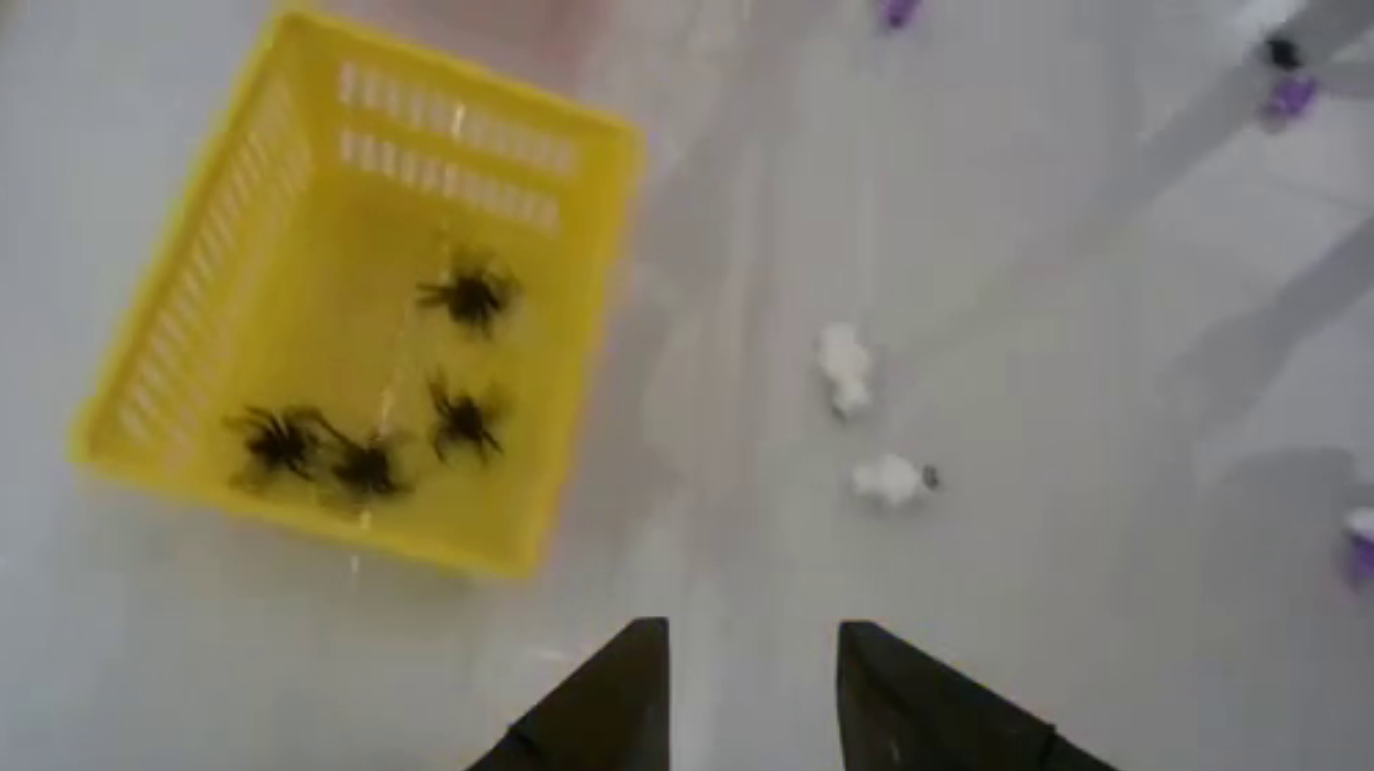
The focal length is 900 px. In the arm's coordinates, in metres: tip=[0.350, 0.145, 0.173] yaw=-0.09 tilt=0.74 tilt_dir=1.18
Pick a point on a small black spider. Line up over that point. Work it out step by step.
Small black spider: pixel (483, 290)
Spot straight below the gripper: (562, 762)
Offset right in the image ≈ -0.035 m
Offset up in the image ≈ 0.153 m
Image right, in the arm's axes = (cos(yaw), sin(yaw)) = (cos(-0.09), sin(-0.09)) = (0.996, -0.090)
Image up, in the arm's axes = (-sin(yaw), cos(yaw)) = (0.090, 0.996)
Move = offset right × image right + offset up × image up = -0.035 × (0.996, -0.090) + 0.153 × (0.090, 0.996) = (-0.021, 0.156) m
New position = tip + move = (0.350, 0.145) + (-0.021, 0.156) = (0.329, 0.301) m
Distance to move = √((-0.021)² + 0.156²) = 0.157 m
Lined up already (within 0.02 m)? 0.157 ≥ 0.02, so no
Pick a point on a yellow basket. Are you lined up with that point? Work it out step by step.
Yellow basket: pixel (397, 166)
Spot straight below the gripper: (562, 762)
Offset right in the image ≈ -0.066 m
Offset up in the image ≈ 0.190 m
Image right, in the arm's axes = (cos(yaw), sin(yaw)) = (cos(-0.09), sin(-0.09)) = (0.996, -0.090)
Image up, in the arm's axes = (-sin(yaw), cos(yaw)) = (0.090, 0.996)
Move = offset right × image right + offset up × image up = -0.066 × (0.996, -0.090) + 0.190 × (0.090, 0.996) = (-0.049, 0.195) m
New position = tip + move = (0.350, 0.145) + (-0.049, 0.195) = (0.301, 0.340) m
Distance to move = √((-0.049)² + 0.195²) = 0.201 m
Lined up (within 0.02 m)? 0.201 ≥ 0.02, so no
